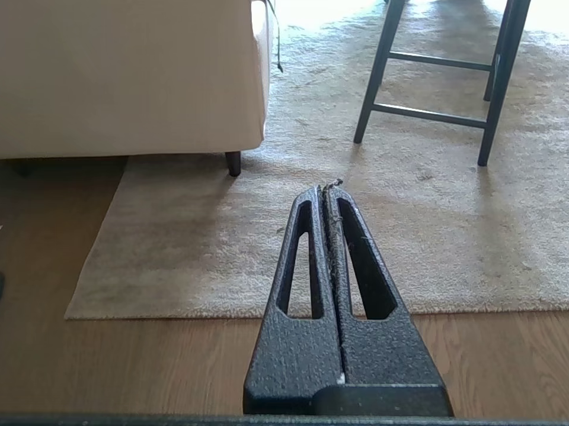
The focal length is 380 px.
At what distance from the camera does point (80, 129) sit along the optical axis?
36.12 inches

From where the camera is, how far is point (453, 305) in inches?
31.84

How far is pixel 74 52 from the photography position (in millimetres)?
775

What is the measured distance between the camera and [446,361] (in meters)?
0.74

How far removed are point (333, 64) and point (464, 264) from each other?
0.96 metres

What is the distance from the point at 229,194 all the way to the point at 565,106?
1159 mm

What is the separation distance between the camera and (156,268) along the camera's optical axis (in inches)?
35.62

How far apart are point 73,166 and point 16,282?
1.324 feet

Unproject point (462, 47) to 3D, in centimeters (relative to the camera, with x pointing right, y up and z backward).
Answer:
(73.6, 68.5, -156.0)

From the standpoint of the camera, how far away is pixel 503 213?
967 mm

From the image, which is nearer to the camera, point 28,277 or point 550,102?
point 28,277

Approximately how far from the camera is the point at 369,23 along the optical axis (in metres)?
1.73

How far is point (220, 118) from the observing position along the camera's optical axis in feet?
2.93

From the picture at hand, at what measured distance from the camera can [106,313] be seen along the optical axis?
0.84m

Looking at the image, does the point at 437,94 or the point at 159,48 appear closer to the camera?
the point at 159,48

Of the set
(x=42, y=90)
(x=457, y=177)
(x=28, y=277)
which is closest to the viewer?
(x=42, y=90)

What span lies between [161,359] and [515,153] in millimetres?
1106

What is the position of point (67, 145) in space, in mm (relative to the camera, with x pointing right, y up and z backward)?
(-538, 167, -955)

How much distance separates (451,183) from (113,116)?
88.5 centimetres

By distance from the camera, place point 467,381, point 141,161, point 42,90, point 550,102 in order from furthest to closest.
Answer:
point 550,102
point 141,161
point 42,90
point 467,381

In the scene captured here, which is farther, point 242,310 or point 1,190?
point 1,190

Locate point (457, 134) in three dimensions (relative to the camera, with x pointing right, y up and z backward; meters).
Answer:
(0.547, 0.249, -1.191)

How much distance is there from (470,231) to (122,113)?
881mm
